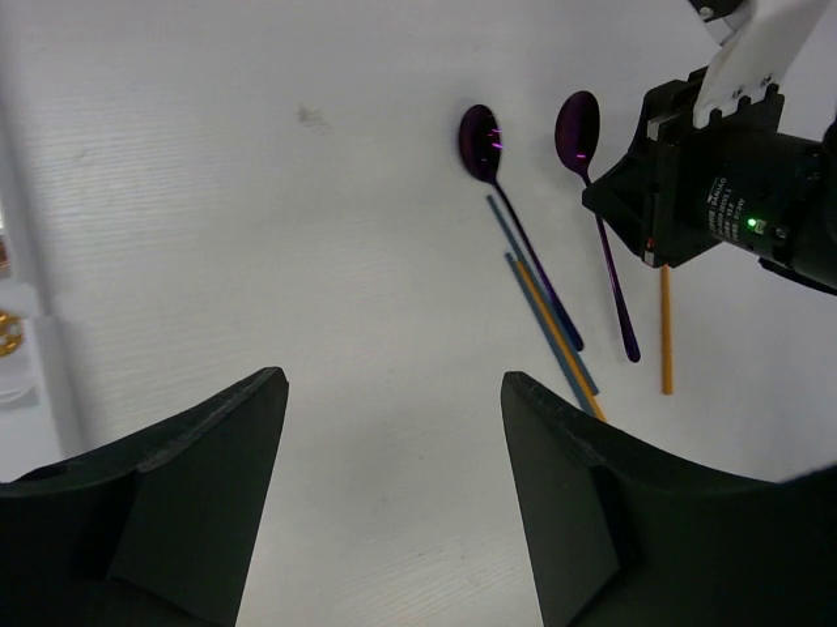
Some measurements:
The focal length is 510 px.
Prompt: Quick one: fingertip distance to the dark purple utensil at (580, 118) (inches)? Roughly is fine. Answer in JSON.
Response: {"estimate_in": 12}

